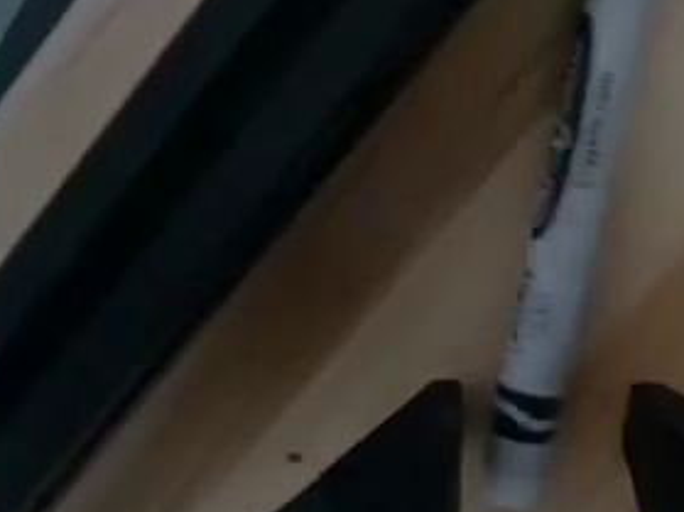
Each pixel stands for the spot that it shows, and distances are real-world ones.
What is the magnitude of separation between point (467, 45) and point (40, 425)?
62 millimetres

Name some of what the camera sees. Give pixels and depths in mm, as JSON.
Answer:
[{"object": "black frame rail", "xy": [258, 155], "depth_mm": 82}]

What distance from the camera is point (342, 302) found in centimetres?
9.7

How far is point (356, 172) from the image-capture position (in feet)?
0.31

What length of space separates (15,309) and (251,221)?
0.02m

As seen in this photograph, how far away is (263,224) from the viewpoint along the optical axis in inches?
3.64

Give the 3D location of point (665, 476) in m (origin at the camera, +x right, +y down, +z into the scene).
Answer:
(0.037, 0.025, 0.086)

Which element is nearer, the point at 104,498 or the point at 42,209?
the point at 42,209

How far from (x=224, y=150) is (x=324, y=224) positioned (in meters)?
0.02

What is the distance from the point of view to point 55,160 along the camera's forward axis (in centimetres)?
8.1

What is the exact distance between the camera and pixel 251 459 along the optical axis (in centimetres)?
10.3

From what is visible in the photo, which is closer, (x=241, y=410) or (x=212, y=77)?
(x=212, y=77)

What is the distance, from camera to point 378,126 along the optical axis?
0.302ft

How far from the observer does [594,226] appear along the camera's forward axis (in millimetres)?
85

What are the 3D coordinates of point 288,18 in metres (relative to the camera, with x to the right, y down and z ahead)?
(-0.005, -0.022, 0.077)

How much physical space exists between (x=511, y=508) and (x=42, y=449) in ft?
0.18

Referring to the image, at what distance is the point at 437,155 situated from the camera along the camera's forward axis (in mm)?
92
